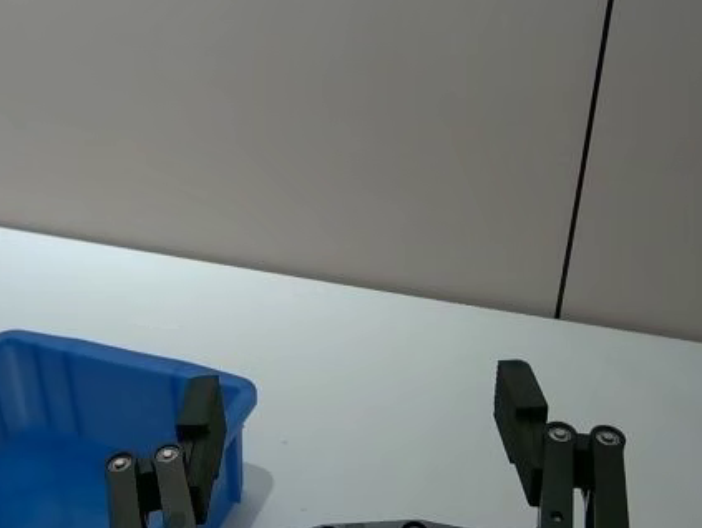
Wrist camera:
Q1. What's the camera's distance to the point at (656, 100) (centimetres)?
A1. The depth is 48.2 cm.

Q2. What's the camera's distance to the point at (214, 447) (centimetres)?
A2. The depth is 15.3 cm.

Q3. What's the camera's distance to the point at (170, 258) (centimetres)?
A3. The depth is 65.3 cm.

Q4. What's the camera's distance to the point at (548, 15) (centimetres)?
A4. The depth is 48.0 cm.

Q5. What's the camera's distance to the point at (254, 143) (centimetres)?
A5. The depth is 59.6 cm.

